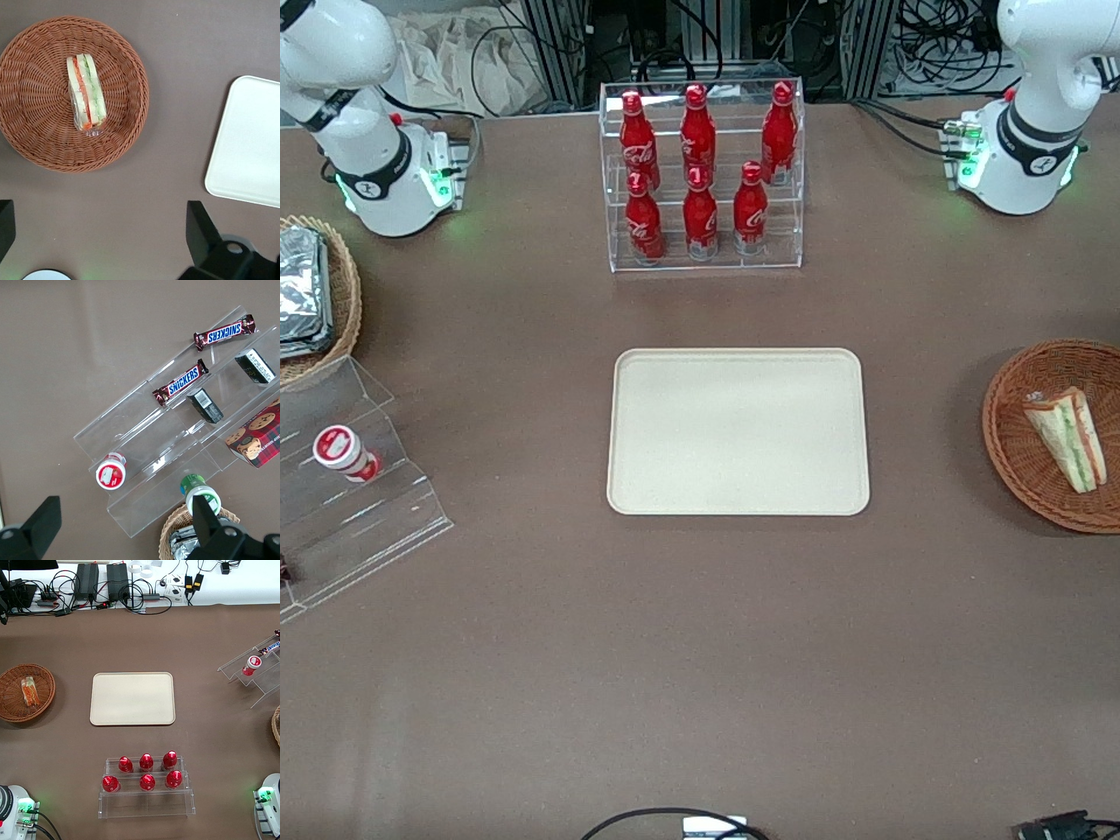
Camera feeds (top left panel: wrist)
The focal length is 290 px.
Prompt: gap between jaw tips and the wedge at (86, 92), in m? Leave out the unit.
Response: 0.367

